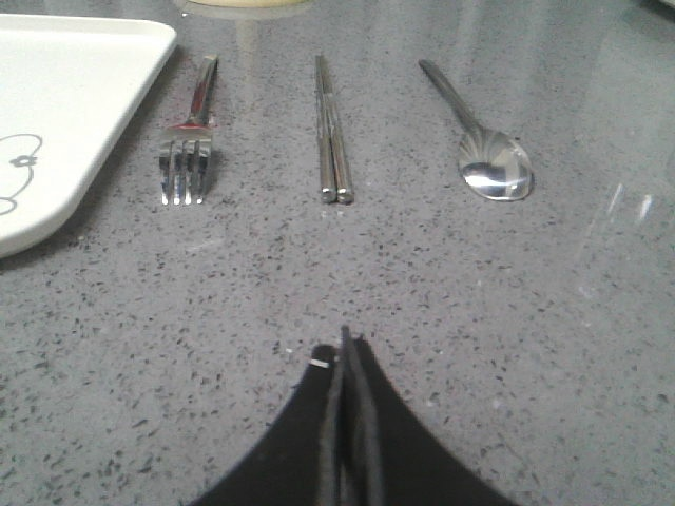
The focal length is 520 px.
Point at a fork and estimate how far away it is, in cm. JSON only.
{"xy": [191, 138], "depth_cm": 24.8}
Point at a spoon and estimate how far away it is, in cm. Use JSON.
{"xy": [487, 158], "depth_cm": 27.2}
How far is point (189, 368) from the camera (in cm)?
15.9
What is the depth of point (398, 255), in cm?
20.7
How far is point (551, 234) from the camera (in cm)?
22.4
